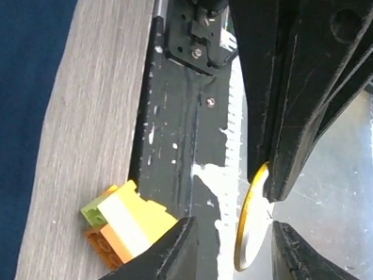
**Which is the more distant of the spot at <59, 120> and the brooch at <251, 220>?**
The spot at <59, 120>

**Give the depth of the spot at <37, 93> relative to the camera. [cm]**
34.6 cm

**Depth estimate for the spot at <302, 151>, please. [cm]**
14.7 cm

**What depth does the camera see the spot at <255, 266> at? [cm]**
45.7 cm

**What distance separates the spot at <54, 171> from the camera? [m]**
0.343 m

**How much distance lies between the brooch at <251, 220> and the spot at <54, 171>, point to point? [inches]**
9.2 in

